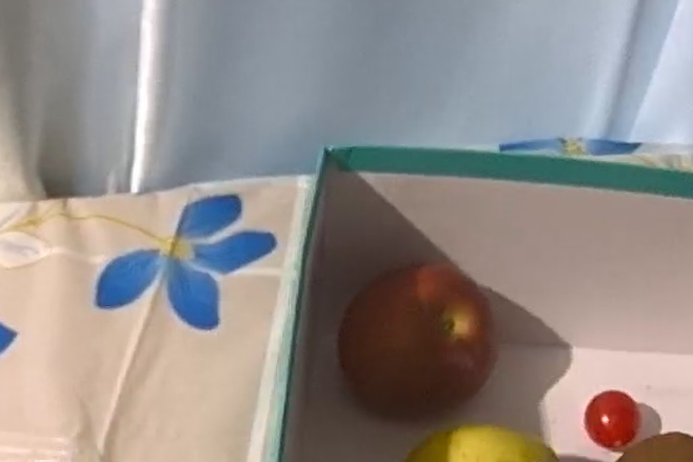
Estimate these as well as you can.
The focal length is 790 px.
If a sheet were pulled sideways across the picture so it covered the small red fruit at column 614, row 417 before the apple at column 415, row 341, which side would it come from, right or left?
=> right
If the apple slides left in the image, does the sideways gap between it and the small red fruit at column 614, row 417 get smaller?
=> no
